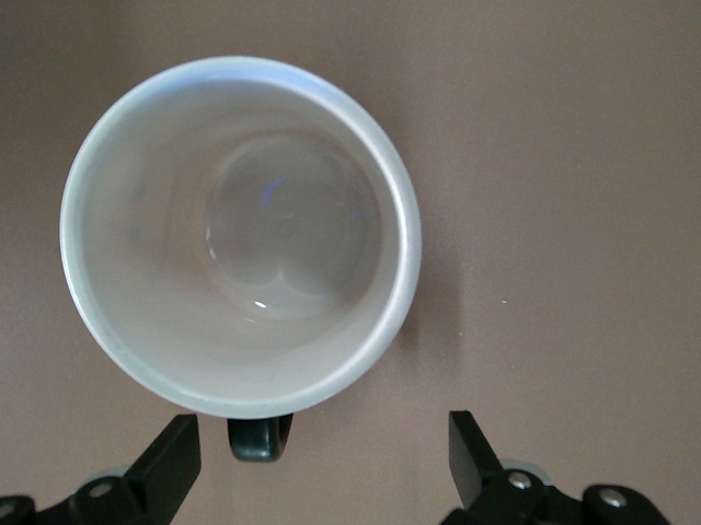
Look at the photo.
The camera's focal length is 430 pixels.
distance from the white mug located at (242, 246) to point (274, 306) (inches): 1.2
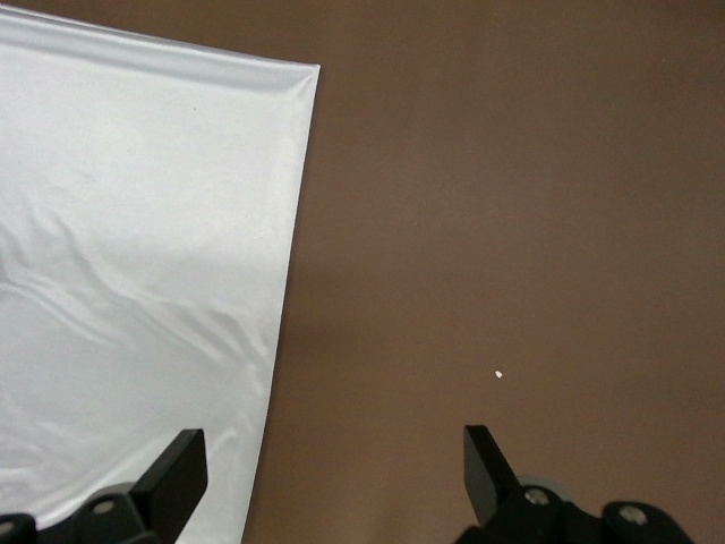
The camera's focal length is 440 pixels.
distance from point (258, 273) to the cloth located at (136, 227) (inches): 6.7
